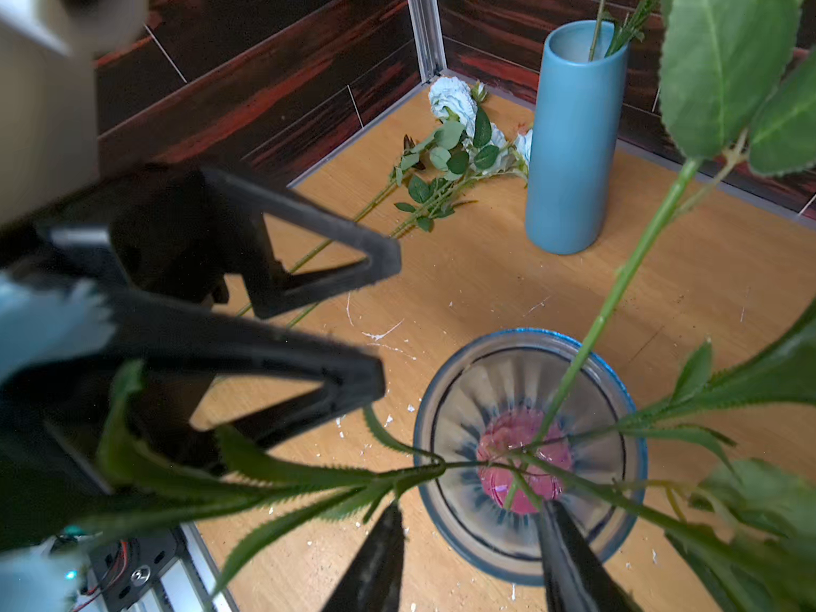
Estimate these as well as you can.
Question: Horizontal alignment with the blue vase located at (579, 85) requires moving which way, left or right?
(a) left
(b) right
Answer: b

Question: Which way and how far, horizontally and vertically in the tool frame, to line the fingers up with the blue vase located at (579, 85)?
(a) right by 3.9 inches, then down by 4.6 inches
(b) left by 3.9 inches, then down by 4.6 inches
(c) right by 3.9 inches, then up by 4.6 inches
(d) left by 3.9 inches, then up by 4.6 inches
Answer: c

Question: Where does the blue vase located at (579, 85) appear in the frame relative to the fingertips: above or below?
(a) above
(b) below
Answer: a

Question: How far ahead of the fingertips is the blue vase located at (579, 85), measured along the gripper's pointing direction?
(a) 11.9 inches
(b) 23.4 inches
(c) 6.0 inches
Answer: a

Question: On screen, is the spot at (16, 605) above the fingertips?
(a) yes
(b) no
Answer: b

